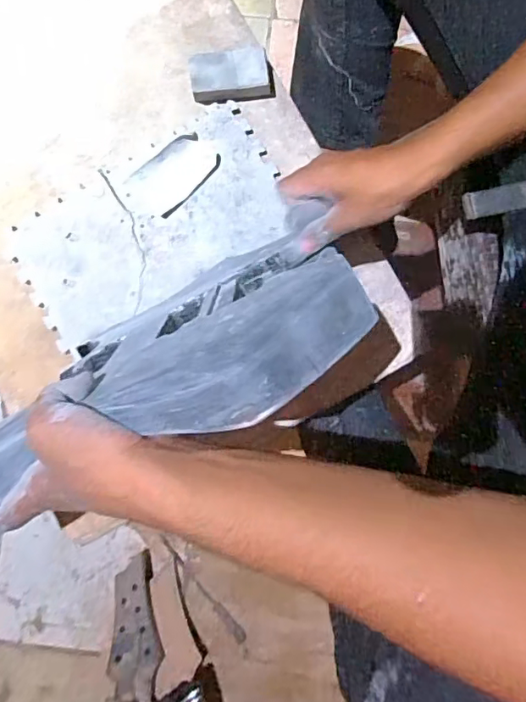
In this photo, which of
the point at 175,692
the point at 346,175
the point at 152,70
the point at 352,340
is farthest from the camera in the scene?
the point at 175,692

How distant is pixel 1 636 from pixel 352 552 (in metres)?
0.97

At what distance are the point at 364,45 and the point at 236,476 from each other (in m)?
0.45

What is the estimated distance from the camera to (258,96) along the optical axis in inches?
20.89

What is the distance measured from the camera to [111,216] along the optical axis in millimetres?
547

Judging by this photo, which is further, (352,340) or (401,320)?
(401,320)

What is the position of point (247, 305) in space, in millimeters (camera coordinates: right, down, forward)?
(-11, -36, 340)

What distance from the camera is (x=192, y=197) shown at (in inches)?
21.56

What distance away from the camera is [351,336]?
1.031ft

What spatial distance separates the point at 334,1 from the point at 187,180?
9.85 inches

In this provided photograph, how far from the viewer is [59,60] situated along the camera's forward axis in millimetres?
879

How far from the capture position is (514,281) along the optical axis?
44.5 cm

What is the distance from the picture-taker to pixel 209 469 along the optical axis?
306 millimetres

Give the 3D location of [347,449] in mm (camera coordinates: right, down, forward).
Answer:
(86, 85, 589)

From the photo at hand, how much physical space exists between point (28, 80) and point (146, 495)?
94.3 cm

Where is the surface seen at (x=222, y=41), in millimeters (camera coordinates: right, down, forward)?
(-49, -374, 527)

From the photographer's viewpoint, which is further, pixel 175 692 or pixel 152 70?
pixel 175 692

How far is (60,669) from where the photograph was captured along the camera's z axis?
103.2 centimetres

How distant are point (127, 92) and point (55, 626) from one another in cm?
91.5

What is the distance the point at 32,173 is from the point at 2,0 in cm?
66.7

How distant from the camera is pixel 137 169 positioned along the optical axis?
53.1cm

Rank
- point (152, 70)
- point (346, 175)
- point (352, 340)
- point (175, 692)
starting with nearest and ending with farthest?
point (352, 340), point (346, 175), point (152, 70), point (175, 692)

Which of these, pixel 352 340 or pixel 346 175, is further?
pixel 346 175
